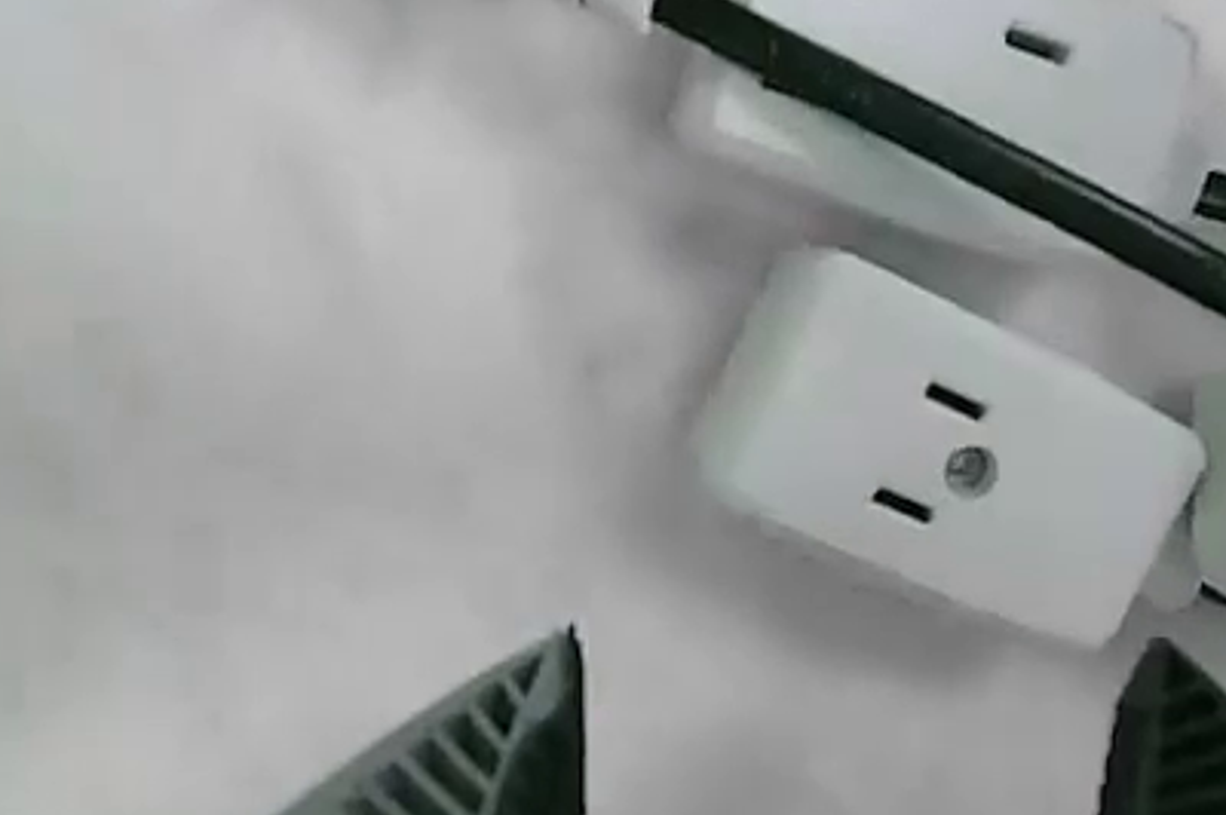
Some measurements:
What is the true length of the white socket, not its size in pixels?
5.2 cm
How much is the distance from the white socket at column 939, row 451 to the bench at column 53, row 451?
9.9 cm
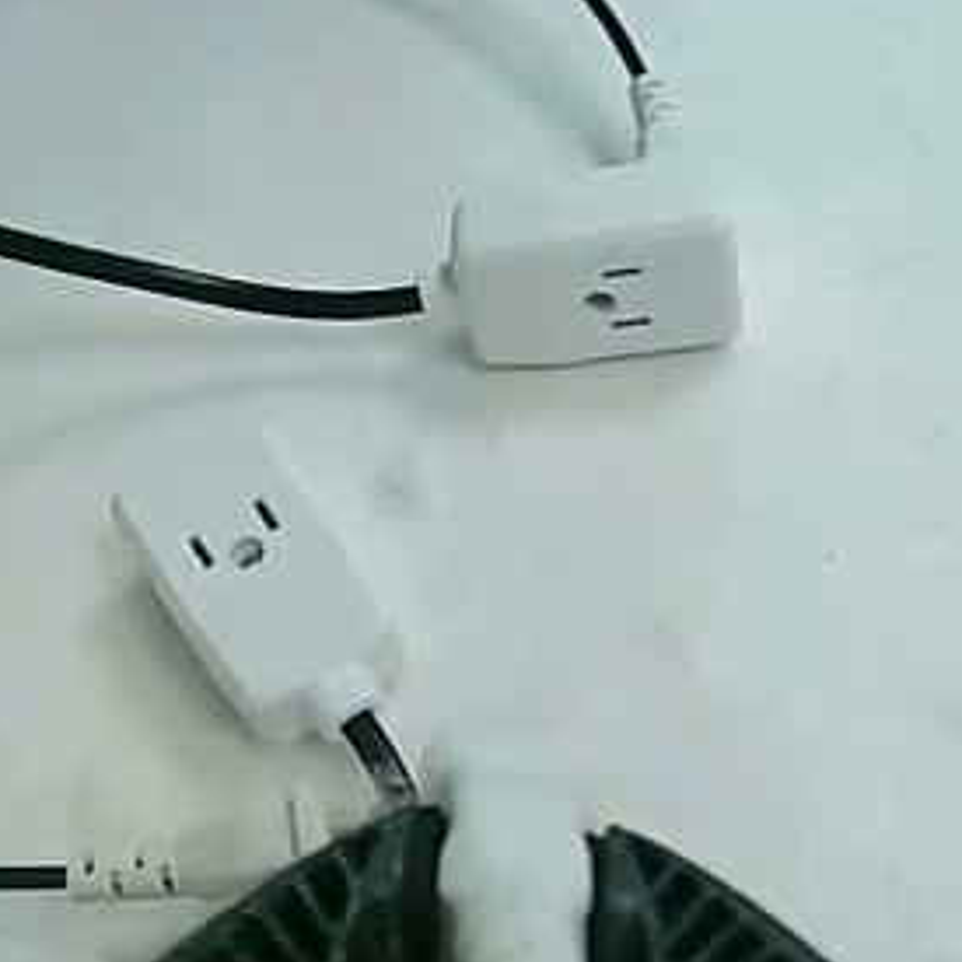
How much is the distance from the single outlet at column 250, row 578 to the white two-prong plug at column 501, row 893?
13.4 cm
